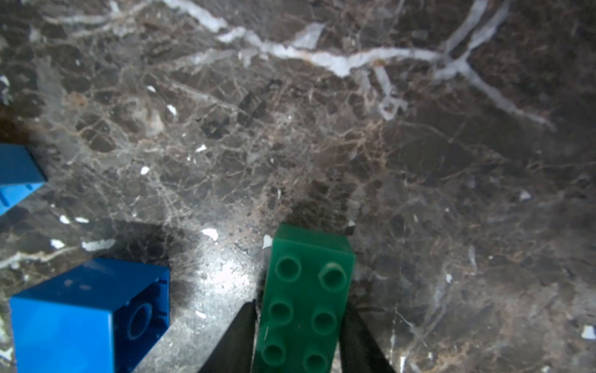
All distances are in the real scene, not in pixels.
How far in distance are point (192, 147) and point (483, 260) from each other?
13.9cm

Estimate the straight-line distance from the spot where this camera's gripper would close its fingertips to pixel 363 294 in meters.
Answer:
0.032

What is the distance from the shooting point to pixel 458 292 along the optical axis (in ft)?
0.314

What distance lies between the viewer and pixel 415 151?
8.9 cm

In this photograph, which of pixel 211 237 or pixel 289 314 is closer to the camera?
pixel 289 314

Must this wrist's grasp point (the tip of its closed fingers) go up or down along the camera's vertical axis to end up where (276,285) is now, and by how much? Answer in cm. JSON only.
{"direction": "up", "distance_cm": 1.7}

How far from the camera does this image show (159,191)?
0.098 meters

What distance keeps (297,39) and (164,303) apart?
0.424 ft

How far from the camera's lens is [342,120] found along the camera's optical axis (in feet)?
0.293

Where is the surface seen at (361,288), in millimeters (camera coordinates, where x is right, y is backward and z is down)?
(31, -98, 42)

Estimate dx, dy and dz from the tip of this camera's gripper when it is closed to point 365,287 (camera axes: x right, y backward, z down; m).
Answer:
(0.033, -0.003, -0.009)

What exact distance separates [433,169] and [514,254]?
51 mm

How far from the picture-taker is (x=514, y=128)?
8.5 cm

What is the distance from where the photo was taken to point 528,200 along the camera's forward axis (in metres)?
0.089

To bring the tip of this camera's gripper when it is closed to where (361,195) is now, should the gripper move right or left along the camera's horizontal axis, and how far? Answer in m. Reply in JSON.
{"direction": "right", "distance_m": 0.029}

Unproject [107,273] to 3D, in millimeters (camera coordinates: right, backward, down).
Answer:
(-83, -92, 34)

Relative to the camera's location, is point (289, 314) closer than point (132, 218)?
Yes

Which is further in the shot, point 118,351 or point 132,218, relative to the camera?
point 132,218

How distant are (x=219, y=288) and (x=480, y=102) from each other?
13.8 cm

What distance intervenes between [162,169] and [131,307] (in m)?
0.055

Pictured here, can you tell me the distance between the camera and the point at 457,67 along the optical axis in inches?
3.30

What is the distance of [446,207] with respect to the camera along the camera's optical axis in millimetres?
91

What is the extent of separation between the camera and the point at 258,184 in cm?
9.5

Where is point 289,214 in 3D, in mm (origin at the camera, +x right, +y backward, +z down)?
(-3, -96, 10)

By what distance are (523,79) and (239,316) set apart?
14.1cm
